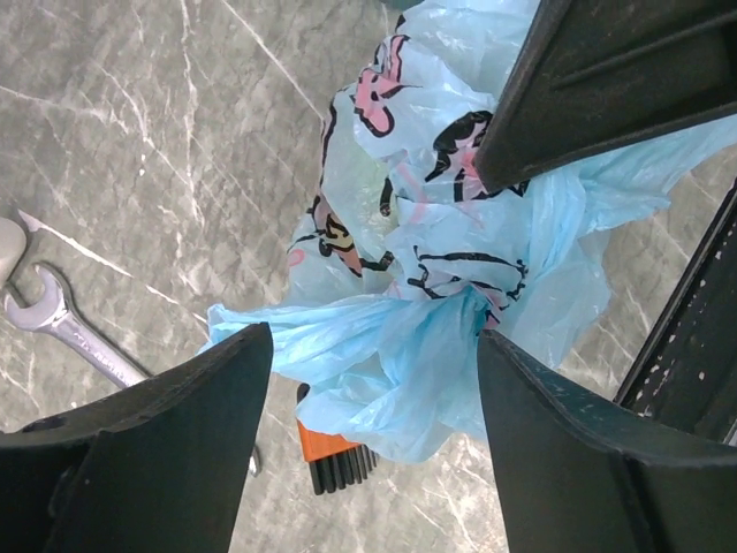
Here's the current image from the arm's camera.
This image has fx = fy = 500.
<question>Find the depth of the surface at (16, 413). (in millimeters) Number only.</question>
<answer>369</answer>
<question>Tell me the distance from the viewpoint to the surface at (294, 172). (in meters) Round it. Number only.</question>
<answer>0.35</answer>
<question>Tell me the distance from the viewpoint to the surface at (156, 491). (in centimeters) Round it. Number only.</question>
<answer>8</answer>
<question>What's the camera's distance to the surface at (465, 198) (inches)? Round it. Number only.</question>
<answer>6</answer>
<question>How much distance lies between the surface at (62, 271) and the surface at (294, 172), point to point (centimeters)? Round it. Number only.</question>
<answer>18</answer>
